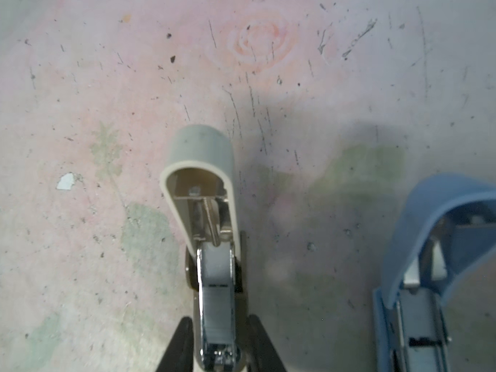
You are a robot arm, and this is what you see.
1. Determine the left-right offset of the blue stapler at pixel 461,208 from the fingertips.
It comes to 77 millimeters to the right.
